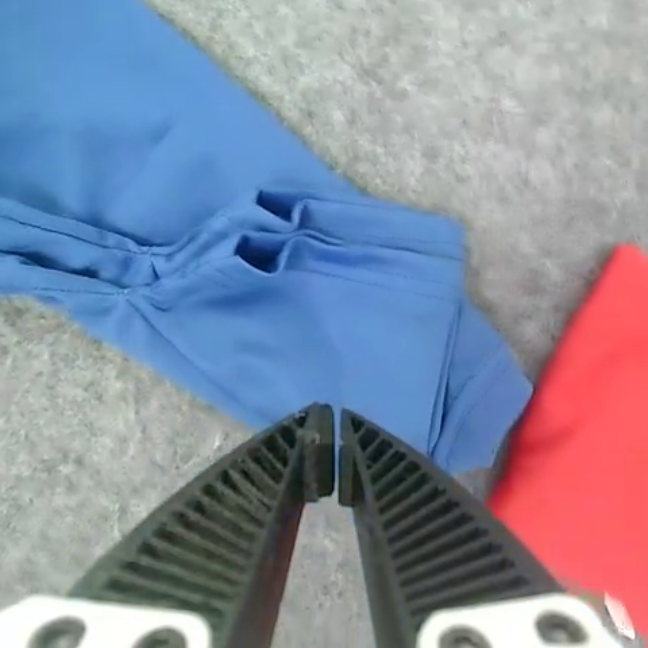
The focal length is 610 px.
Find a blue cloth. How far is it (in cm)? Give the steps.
Position in the image: (116, 185)
Edges: (153, 366), (269, 114)
Size in the image = sqrt((269 - 153)^2 + (366 - 114)^2) = 277 px
Actual size ≈ 11.2 cm
Distance from the camera = focal length * actual size / size in the image = 610 * 11.2 / 277 = 24.7 cm
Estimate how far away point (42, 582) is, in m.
0.253
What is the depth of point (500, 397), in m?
0.268
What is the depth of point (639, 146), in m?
0.284
